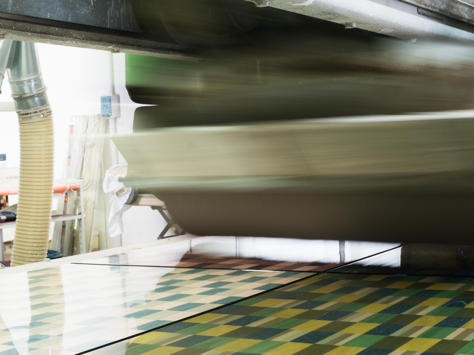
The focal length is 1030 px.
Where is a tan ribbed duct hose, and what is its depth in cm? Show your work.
Position in the image: (31, 156)
Opposite edges: (30, 44), (33, 262)
Apparent size = sqrt((33 - 30)^2 + (262 - 44)^2) = 218 px
Actual size ≈ 85.0 cm
Depth = focal length * actual size / apparent size = 1030 * 85.0 / 218 = 401.6 cm
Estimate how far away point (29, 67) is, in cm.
387.6
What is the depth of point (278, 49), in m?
3.299
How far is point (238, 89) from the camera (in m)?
3.465
